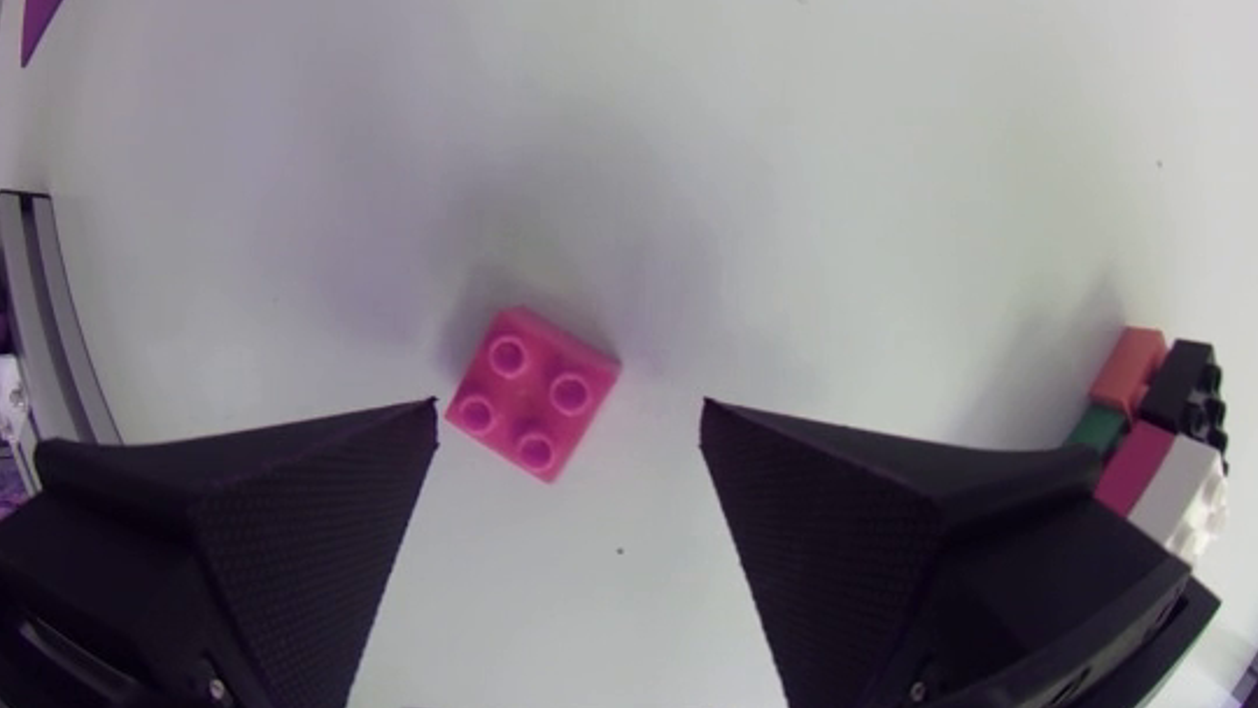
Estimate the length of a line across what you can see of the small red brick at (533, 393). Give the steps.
True span ≈ 3.2 cm
Edge pixels: (472, 358), (588, 425)
Apparent span = √((588 - 472)² + (425 - 358)²) = 134 px
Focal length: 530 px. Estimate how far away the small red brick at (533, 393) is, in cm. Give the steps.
Distance from the camera = focal length · true span / apparent span = 530 · 3.2 / 134 = 12.7 cm
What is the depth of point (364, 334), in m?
0.15
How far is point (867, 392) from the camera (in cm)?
12.5
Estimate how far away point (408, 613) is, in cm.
14.4
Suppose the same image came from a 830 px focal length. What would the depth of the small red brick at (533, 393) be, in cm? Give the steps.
Distance from the camera = focal length · true span / apparent span = 830 · 3.2 / 134 = 19.8 cm
